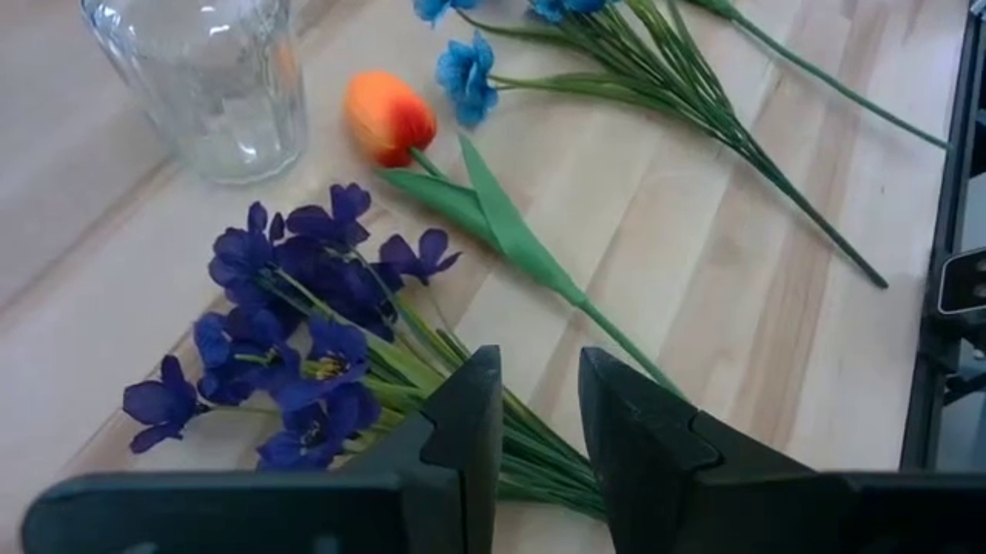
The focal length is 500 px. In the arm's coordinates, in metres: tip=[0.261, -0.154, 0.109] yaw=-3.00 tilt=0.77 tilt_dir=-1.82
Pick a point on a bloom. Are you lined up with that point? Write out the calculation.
Bloom: pixel (419, 266)
Where the gripper would land if lowered vertically: (434, 412)
Offset right in the picture: about -0.013 m
Offset up in the picture: about 0.053 m
Picture right, in the arm's axes = (cos(yaw), sin(yaw)) = (cos(-3.00), sin(-3.00)) = (-0.990, -0.141)
Picture up, in the arm's axes = (-sin(yaw), cos(yaw)) = (0.141, -0.990)
Move = offset right * picture right + offset up * picture up = -0.013 * (-0.990, -0.141) + 0.053 * (0.141, -0.990) = (0.020, -0.051) m
Goal = tip + move = (0.261, -0.154) + (0.020, -0.051) = (0.281, -0.205) m
Distance to move = sqrt(0.020^2 + (-0.051)^2) = 0.055 m
Lined up (within 0.02 m)? 0.055 >= 0.02, so no
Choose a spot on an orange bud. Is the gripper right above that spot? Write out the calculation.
Orange bud: pixel (389, 114)
Where the gripper would land if lowered vertically: (434, 412)
Offset right in the picture: about -0.030 m
Offset up in the picture: about 0.121 m
Picture right, in the arm's axes = (cos(yaw), sin(yaw)) = (cos(-3.00), sin(-3.00)) = (-0.990, -0.141)
Picture up, in the arm's axes = (-sin(yaw), cos(yaw)) = (0.141, -0.990)
Move = offset right * picture right + offset up * picture up = -0.030 * (-0.990, -0.141) + 0.121 * (0.141, -0.990) = (0.047, -0.116) m
Goal = tip + move = (0.261, -0.154) + (0.047, -0.116) = (0.308, -0.270) m
Distance to move = sqrt(0.047^2 + (-0.116)^2) = 0.125 m
Lined up (within 0.02 m)? 0.125 >= 0.02, so no
